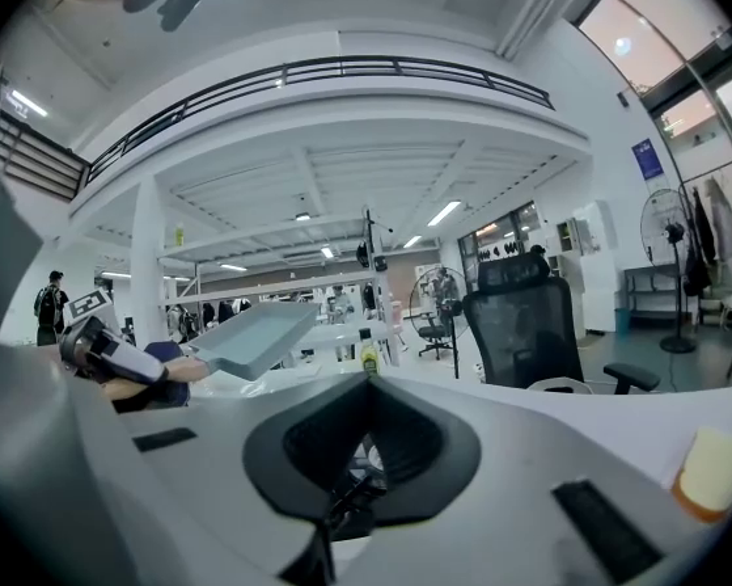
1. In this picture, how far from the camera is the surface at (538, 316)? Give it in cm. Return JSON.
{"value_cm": 72.8}
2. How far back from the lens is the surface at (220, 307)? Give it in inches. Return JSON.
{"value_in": 74.8}
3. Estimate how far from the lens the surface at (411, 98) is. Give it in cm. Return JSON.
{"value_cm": 128.8}
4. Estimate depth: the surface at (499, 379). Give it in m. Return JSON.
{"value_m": 0.758}
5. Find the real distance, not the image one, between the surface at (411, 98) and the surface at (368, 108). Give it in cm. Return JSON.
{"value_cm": 44.0}
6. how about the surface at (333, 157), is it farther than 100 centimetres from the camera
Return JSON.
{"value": true}
